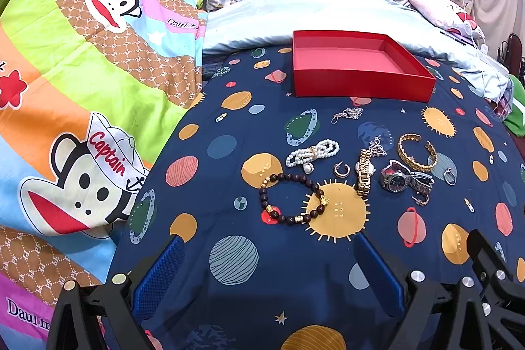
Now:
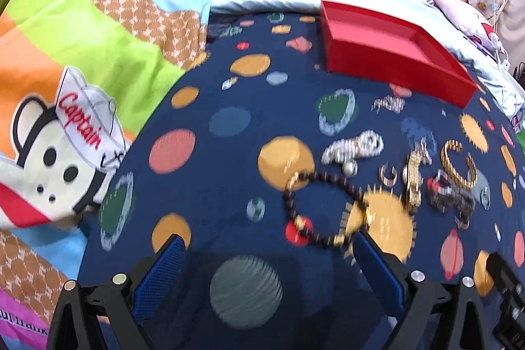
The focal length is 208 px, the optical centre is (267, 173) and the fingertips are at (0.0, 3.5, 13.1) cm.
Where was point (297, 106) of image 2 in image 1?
[270, 129]
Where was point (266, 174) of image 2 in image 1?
[247, 179]
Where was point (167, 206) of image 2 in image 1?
[180, 208]
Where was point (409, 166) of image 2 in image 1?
[361, 161]
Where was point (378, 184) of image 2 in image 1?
[333, 178]
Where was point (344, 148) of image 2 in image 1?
[302, 154]
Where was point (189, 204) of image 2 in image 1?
[195, 205]
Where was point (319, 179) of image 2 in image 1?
[284, 179]
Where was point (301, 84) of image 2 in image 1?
[274, 111]
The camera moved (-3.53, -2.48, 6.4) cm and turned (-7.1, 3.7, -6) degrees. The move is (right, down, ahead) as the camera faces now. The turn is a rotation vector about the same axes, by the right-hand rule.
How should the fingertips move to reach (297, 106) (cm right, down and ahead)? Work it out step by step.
Match in image 1: (270, 129)
Lens distortion: small
Corrected for the turn = (270, 129) rotated by (7.1, -3.7, 6) degrees = (263, 101)
Shift in x = 263 - 297 = -34 px
Pixels from centre = 263 - 267 = -4 px
Depth = (focal length × move right - pixels from centre × move ahead) / shift = (208 × (-3.53) - (-4) × 6.4) / (-34) = (-734.24 - (-25.6)) / (-34) = -708.64 / (-34) = 20.8 cm
Right of the camera ≈ 3.2 cm
Down from the camera ≈ -6.9 cm
Offset = (right, down, depth) - fingertips = (3.2, -6.9, 20.8) - (0.0, 3.5, 13.1) = (3.2, -10.4, 7.7) cm
If I closed now, would that point be between the fingertips? no
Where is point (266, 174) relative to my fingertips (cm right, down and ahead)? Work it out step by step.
Match in image 1: (247, 179)
Lens distortion: small
Corrected for the turn = (247, 179) rotated by (7.1, -3.7, 6) degrees = (234, 150)
Shift in x = 234 - 266 = -32 px
Pixels from centre = 234 - 267 = -33 px
Depth = (focal length × move right - pixels from centre × move ahead) / shift = (208 × (-3.53) - (-33) × 6.4) / (-32) = (-734.24 - (-211.2)) / (-32) = -523.04 / (-32) = 16.3 cm
Right of the camera = (x - centre x) × depth / focal length = (266 - 267) × 16.3 / 208 = -0.1 cm
Down from the camera = (y - centre y) × depth / focal length = (174 - 173) × 16.3 / 208 = 0.1 cm
Offset = (right, down, depth) - fingertips = (-0.1, 0.1, 16.3) - (0.0, 3.5, 13.1) = (-0.1, -3.4, 3.2) cm
If I closed now, would that point be between the fingertips? no
